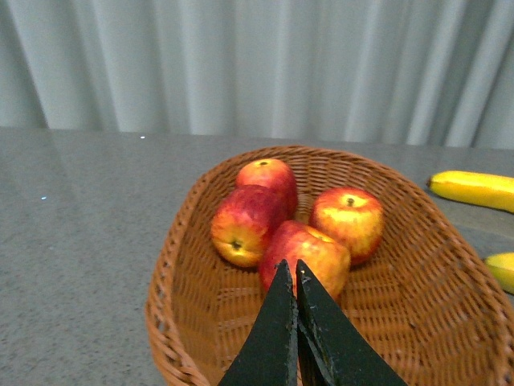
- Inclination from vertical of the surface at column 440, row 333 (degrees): 29
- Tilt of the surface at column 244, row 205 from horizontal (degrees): 17
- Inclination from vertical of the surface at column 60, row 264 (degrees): 90
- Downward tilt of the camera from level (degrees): 30
